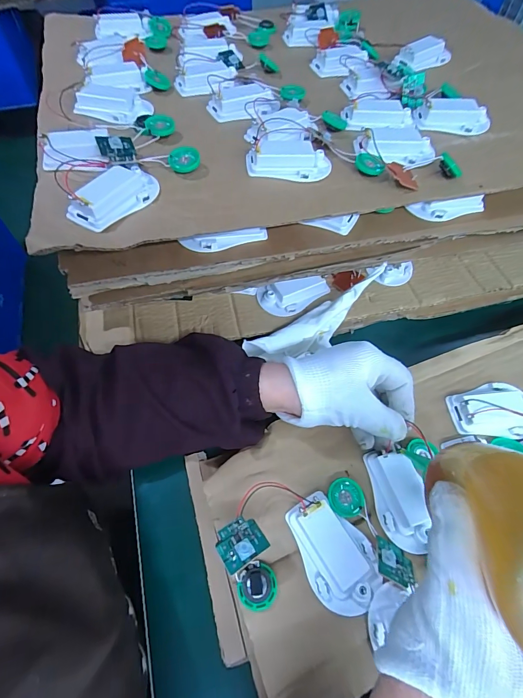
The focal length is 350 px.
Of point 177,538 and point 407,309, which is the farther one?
point 407,309

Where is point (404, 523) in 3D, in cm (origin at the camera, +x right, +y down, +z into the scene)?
(10.9, 13.3, 26.8)

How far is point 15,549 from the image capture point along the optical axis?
19.2 cm

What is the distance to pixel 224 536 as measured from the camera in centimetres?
24.3

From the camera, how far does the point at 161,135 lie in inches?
13.61

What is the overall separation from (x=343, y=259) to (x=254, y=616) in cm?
30.6

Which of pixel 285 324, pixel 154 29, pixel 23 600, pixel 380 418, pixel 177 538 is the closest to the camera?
pixel 23 600

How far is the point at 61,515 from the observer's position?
238mm

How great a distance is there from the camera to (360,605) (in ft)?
0.81

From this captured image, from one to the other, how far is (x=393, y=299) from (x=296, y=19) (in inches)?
16.14

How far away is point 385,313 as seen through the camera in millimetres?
383

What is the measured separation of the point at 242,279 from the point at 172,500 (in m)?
0.21

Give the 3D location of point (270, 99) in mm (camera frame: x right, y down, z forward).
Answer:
(9, -263, 370)

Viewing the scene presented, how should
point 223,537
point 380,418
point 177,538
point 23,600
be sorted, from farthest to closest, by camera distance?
point 177,538
point 380,418
point 223,537
point 23,600

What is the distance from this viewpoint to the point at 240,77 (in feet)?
1.32

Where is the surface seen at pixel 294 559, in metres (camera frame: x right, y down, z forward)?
(0.025, 0.160, 0.267)

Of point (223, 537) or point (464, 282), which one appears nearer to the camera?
point (223, 537)

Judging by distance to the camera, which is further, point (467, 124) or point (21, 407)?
point (467, 124)

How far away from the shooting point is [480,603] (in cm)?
14.3

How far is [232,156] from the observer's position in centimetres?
34.4

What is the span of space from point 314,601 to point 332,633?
0.02 m

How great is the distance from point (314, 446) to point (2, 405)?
23.5 cm

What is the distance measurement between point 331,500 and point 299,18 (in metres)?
0.60
